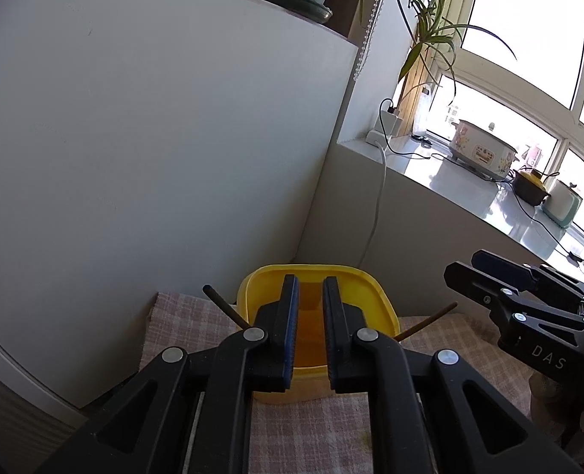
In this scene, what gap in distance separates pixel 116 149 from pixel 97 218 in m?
0.067

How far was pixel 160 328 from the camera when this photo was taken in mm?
296

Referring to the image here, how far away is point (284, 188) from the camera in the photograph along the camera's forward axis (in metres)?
0.450

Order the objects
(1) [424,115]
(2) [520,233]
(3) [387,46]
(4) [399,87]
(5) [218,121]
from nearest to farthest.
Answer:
(5) [218,121], (2) [520,233], (3) [387,46], (4) [399,87], (1) [424,115]

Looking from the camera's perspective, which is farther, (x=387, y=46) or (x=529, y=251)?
(x=387, y=46)

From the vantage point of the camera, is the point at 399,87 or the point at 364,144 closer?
the point at 364,144

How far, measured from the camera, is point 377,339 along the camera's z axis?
73mm

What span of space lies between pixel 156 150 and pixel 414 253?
46.4cm

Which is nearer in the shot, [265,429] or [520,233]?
[265,429]

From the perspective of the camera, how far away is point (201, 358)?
0.224ft

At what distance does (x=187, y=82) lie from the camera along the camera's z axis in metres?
0.197

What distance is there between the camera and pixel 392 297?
541 millimetres

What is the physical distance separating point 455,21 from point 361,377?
4.142 ft

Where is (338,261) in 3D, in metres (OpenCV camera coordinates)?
(0.105, 0.055, 0.593)

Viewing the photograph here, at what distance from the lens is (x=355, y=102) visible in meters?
0.455

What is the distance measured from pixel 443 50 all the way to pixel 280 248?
1028 mm

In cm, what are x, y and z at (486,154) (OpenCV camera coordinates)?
(62.7, -25.6, 65.4)

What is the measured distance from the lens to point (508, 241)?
354mm

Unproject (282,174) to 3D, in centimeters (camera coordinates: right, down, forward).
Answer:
(-1.6, -10.1, 41.7)

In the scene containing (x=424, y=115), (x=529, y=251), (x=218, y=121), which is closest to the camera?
(x=218, y=121)

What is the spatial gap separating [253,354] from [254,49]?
0.283 m

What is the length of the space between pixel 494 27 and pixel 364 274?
1.209m

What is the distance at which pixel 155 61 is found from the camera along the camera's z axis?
0.159 metres
